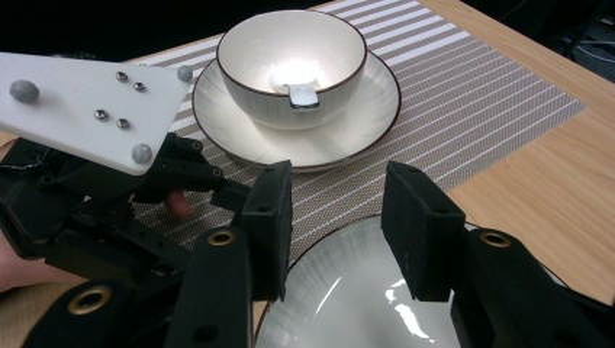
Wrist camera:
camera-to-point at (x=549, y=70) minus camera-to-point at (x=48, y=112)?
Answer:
by 25.2 centimeters
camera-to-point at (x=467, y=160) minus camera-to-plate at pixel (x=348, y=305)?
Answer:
by 8.5 centimeters
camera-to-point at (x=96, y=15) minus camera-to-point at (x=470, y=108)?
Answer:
by 71.6 centimeters
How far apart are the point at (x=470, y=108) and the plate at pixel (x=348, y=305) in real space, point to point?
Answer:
approx 23.3 centimeters
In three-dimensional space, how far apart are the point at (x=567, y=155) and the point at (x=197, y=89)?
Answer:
Roughly 33.0 centimeters.
